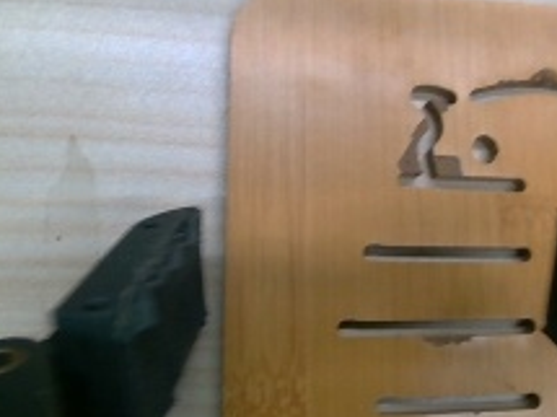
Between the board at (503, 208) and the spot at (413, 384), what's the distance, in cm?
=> 4.3 cm
